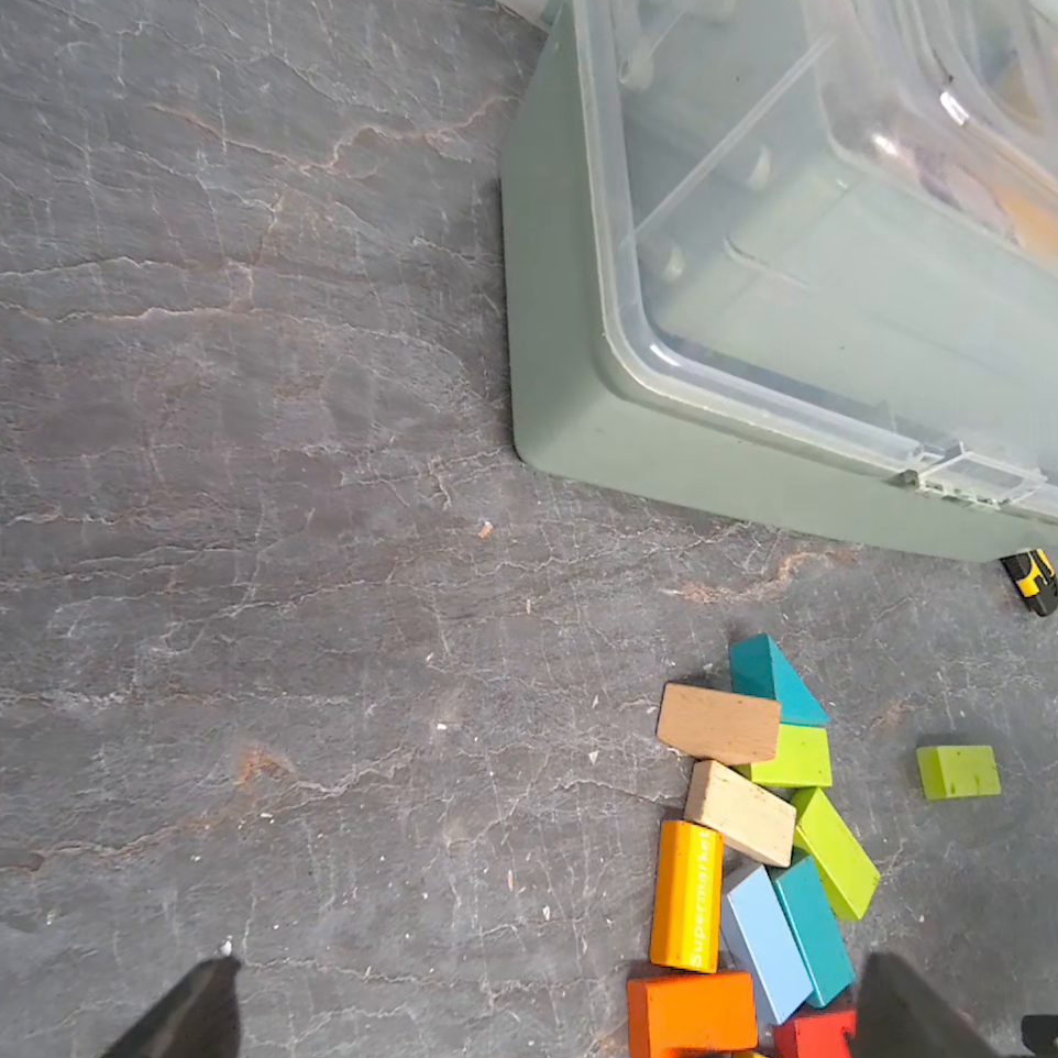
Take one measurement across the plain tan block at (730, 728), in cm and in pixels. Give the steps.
Real size ≈ 5.7 cm
Edge pixels: (660, 717), (778, 736)
Size in the image = sqrt((778 - 660)^2 + (736 - 717)^2) = 120 px
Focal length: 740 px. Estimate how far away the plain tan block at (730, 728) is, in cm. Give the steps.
Depth = focal length * real size / size in the image = 740 * 5.7 / 120 = 35.1 cm
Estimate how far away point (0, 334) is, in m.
0.268
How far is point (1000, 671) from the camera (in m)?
0.542
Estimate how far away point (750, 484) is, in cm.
37.3
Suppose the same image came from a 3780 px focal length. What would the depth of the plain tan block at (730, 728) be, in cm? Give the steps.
Depth = focal length * real size / size in the image = 3780 * 5.7 / 120 = 179.6 cm
